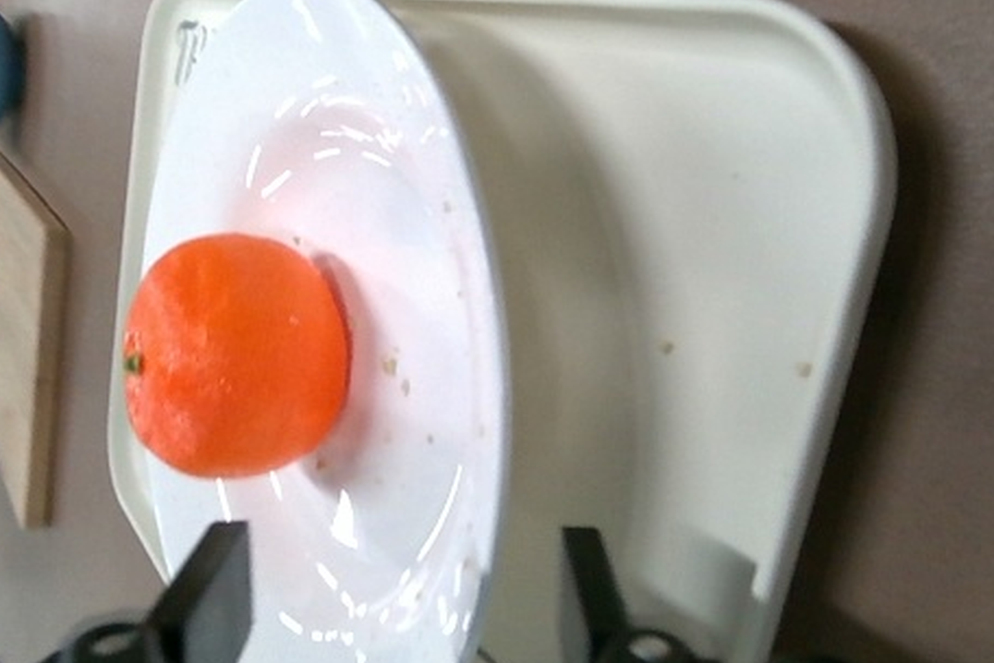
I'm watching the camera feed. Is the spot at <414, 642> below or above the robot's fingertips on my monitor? below
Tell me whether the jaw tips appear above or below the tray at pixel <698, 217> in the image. below
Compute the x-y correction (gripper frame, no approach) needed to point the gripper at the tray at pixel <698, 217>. 57 mm right, 68 mm up
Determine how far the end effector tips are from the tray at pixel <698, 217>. 89 mm
